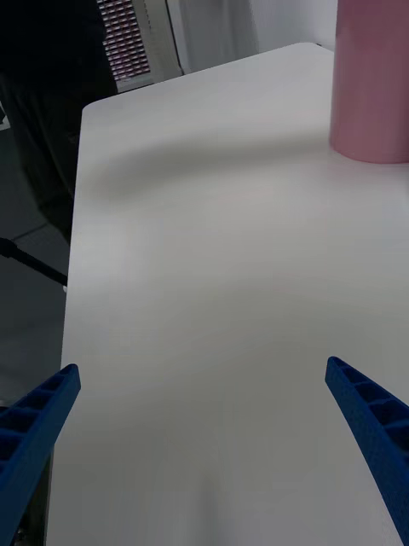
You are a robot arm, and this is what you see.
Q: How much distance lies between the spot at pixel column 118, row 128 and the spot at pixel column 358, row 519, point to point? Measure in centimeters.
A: Somewhere around 71.0 cm.
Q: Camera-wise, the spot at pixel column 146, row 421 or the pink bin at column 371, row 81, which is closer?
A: The spot at pixel column 146, row 421, by the look of it.
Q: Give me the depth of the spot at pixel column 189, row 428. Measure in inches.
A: The camera is 9.8 in from the spot at pixel column 189, row 428.
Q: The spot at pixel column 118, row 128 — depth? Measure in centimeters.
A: I'd estimate 68.2 cm.
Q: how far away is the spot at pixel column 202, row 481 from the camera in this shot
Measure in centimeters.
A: Its depth is about 22.3 cm.
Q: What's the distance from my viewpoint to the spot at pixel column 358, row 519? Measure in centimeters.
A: It's about 19.5 cm away.
